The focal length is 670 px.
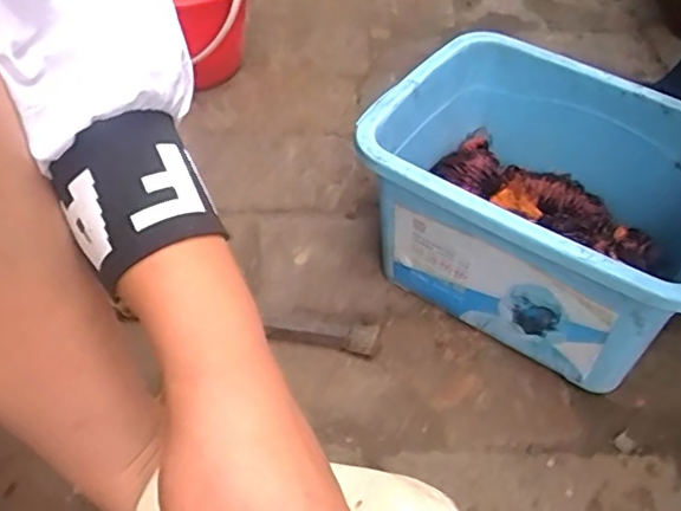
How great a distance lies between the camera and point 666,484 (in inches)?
18.23

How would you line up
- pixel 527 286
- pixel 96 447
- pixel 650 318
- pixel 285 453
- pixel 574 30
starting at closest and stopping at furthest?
pixel 285 453 < pixel 96 447 < pixel 650 318 < pixel 527 286 < pixel 574 30

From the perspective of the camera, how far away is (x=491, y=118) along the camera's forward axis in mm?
591

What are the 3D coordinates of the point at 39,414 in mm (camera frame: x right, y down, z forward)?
(-132, 70, 303)

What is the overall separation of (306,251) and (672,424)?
332 millimetres

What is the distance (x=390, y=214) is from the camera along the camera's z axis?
0.516m

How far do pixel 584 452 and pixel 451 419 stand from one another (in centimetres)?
10.0

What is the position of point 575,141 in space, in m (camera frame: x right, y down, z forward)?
(0.198, -0.096, 0.555)

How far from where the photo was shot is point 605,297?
414 millimetres

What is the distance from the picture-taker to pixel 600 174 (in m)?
0.557

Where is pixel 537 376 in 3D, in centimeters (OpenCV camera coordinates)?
(15.7, 9.7, 52.8)

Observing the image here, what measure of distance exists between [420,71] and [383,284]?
0.598 ft

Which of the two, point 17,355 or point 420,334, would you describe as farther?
point 420,334

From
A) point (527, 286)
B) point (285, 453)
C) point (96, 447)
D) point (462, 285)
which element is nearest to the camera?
point (285, 453)

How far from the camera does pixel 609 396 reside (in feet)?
1.668

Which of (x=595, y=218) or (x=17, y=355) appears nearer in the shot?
(x=17, y=355)

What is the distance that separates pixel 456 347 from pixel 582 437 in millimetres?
118

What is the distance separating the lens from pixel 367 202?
65.1cm

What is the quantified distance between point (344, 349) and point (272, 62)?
0.455 metres

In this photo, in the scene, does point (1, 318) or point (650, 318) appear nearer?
point (1, 318)

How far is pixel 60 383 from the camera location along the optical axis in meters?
0.298

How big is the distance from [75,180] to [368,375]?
31.9cm

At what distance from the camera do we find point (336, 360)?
0.535m
